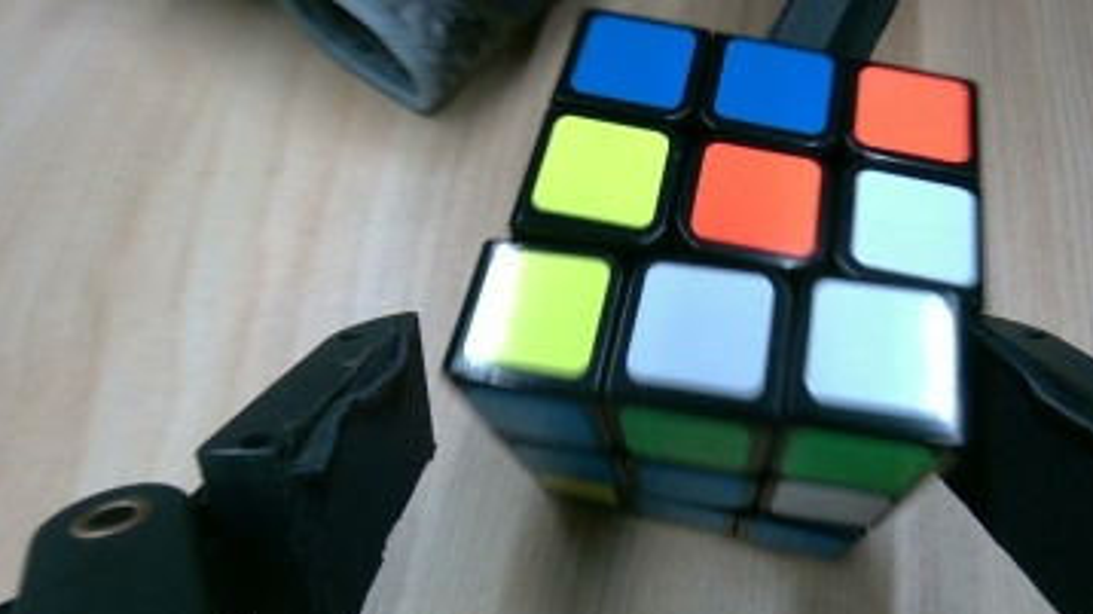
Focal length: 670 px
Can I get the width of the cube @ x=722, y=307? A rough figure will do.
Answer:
about 5cm
